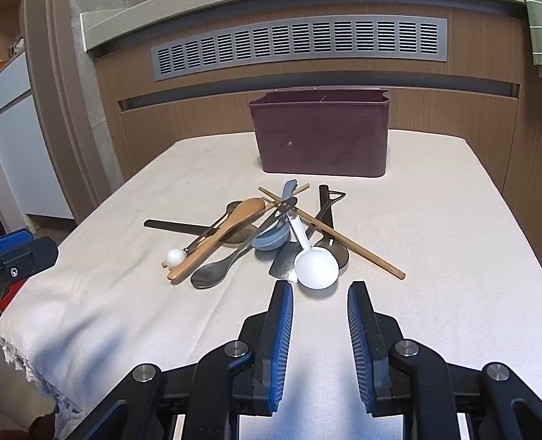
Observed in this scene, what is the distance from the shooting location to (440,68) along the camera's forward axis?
0.426 m

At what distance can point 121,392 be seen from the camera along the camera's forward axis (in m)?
0.062

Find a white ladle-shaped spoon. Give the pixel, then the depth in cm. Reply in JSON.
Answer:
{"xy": [317, 267], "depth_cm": 24.2}

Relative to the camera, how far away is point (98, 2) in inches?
22.06

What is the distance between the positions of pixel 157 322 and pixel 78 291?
0.126m

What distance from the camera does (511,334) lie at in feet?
0.545

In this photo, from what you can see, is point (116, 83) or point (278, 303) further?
point (116, 83)

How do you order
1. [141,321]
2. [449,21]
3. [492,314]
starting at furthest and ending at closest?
[449,21] > [141,321] > [492,314]

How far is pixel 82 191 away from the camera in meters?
0.697

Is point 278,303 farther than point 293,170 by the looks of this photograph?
No

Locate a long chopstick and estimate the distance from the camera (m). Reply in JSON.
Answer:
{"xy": [334, 235], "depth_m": 0.294}

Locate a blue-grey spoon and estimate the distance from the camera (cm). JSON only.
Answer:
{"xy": [272, 240], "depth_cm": 28.7}

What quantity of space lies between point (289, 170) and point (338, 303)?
0.244m

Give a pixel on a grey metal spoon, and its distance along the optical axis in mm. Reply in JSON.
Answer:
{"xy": [215, 269], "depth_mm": 289}

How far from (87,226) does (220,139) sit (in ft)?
1.044

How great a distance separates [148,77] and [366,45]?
47.6cm

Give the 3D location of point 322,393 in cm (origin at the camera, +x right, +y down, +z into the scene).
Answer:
(3.0, 11.3, 17.4)

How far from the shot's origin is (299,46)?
1.599ft

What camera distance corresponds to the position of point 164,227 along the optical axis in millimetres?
366

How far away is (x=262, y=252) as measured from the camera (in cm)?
30.2

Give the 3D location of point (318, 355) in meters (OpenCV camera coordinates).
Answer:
(0.031, 0.096, 0.199)
